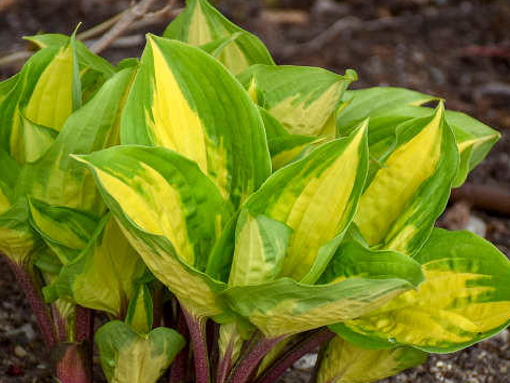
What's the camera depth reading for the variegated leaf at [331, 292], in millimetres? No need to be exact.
508 mm

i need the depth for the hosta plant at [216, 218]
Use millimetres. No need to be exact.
539 mm

